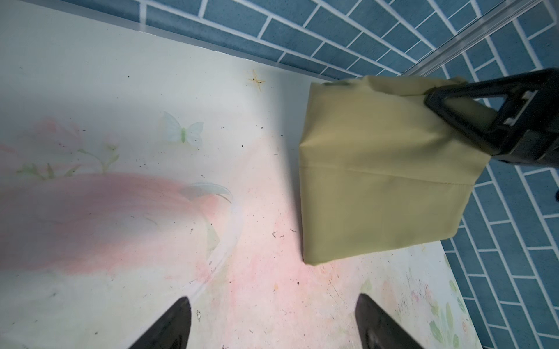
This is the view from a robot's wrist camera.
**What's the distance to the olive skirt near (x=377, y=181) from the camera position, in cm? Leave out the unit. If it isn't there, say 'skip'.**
22.0

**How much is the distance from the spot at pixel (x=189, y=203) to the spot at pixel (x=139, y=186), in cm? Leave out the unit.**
4.5

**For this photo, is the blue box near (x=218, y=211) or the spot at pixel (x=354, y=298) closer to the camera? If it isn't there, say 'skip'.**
skip

